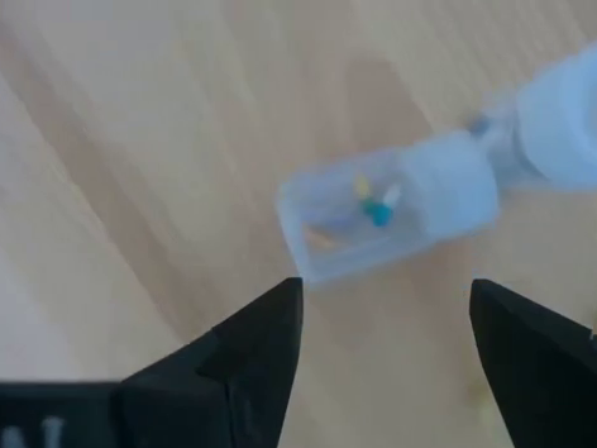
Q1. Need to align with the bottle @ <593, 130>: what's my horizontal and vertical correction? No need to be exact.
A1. right: 5 centimeters, then up: 4 centimeters

